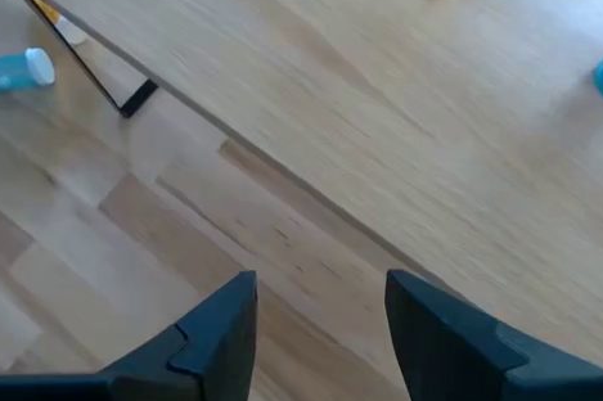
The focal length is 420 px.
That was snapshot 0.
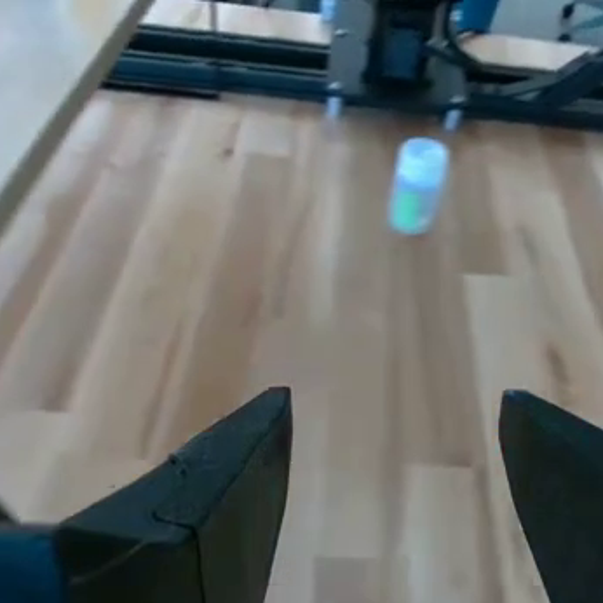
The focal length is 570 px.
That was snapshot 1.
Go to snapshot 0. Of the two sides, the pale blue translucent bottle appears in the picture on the left.
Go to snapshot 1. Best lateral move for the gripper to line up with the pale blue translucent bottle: right.
